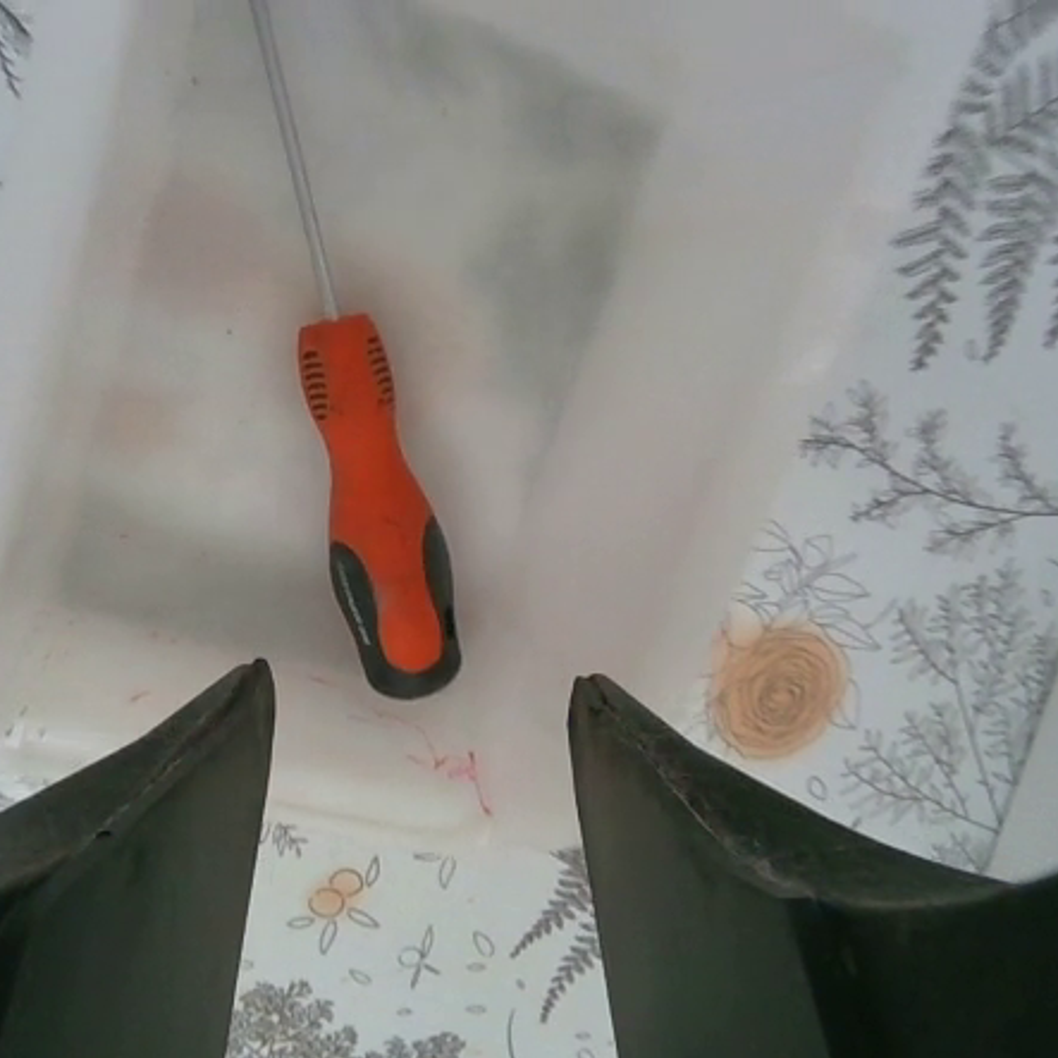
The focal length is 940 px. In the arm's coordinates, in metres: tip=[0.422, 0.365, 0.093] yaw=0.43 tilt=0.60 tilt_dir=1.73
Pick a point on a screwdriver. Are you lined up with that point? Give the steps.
Screwdriver: pixel (390, 567)
Spot straight below the gripper: (379, 592)
Offset right in the picture ≈ 0.002 m
Offset up in the picture ≈ 0.005 m
Picture right, in the arm's axes = (cos(yaw), sin(yaw)) = (cos(0.43), sin(0.43)) = (0.909, 0.417)
Picture up, in the arm's axes = (-sin(yaw), cos(yaw)) = (-0.417, 0.909)
Move = offset right · picture right + offset up · picture up = 0.002 · (0.909, 0.417) + 0.005 · (-0.417, 0.909) = (0.000, 0.005) m
Goal = tip + move = (0.422, 0.365) + (0.000, 0.005) = (0.422, 0.370) m
Distance to move = √(0.000² + 0.005²) = 0.005 m
Lined up (within 0.02 m)? 0.005 < 0.02, so yes
